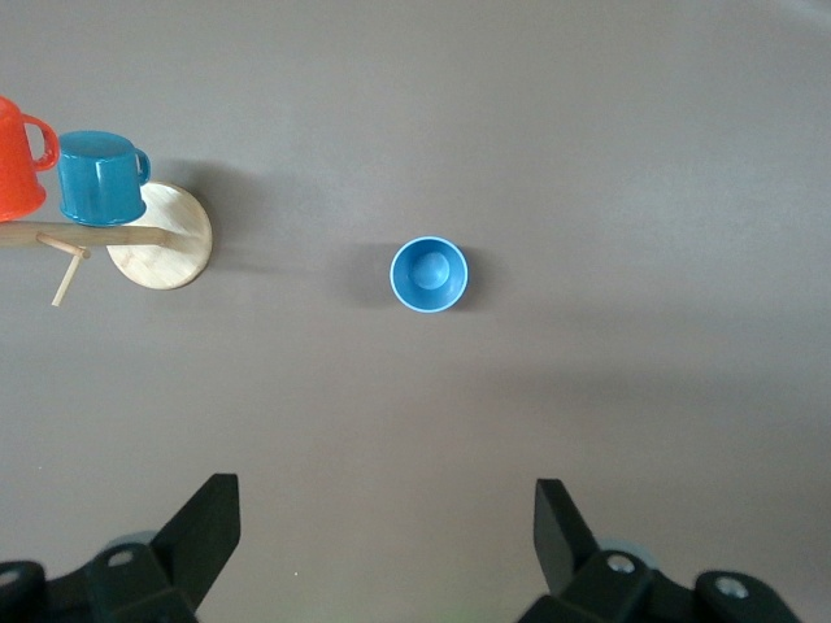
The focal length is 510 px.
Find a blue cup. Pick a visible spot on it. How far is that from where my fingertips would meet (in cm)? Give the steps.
Where the fingertips would meet: at (388, 507), depth: about 16.4 cm
Blue cup: at (101, 169), depth: about 46.0 cm
Forward = object depth - fingertip depth = 46.0 - 16.4 = 29.6 cm
Right of the fingertips: about -28.3 cm
Down from the fingertips: about -19.9 cm
Total distance = sqrt(forward^2 + right^2 + down^2) = sqrt(29.6^2 + (-28.3)^2 + (-19.9)^2) = 45.5 cm
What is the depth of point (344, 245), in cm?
61.8
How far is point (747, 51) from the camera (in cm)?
57.0
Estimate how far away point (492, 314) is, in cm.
62.6
